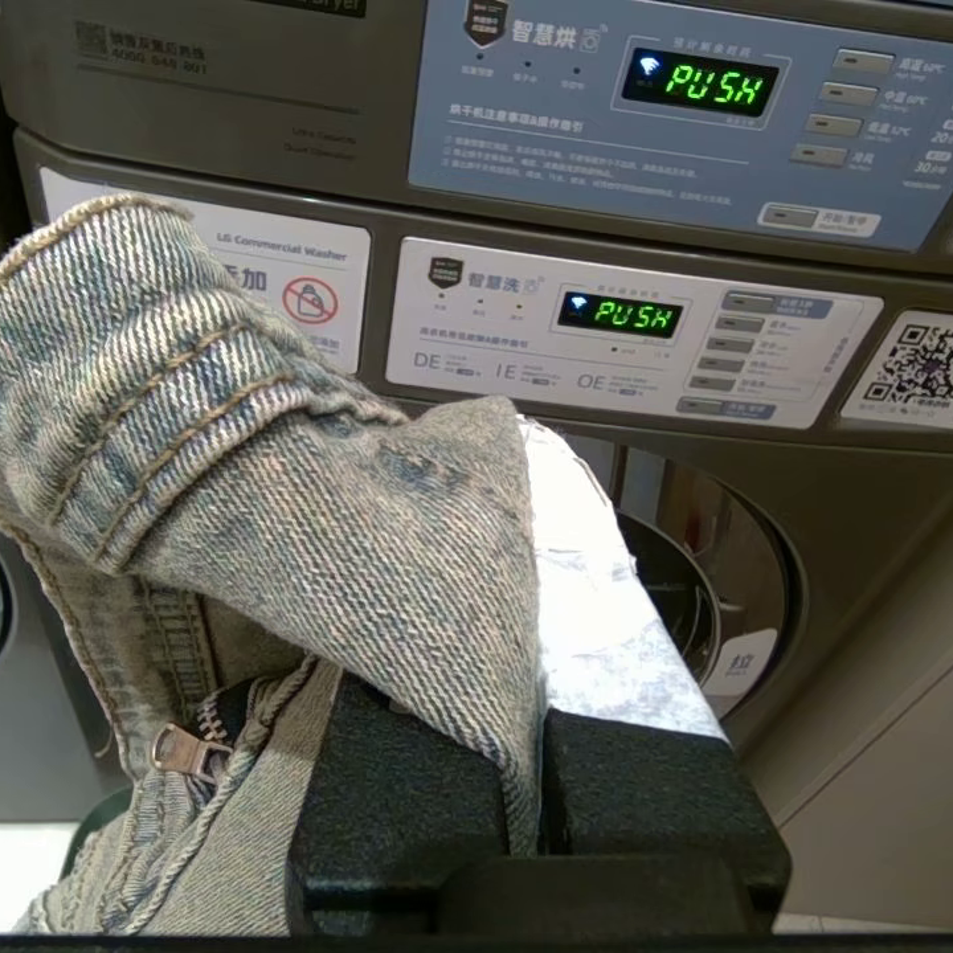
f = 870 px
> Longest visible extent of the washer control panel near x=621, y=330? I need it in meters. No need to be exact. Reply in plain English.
The real-world length of the washer control panel near x=621, y=330 comes to approximately 0.28 meters.
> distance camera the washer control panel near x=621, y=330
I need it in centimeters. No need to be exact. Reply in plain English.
The depth of the washer control panel near x=621, y=330 is 52 centimeters.
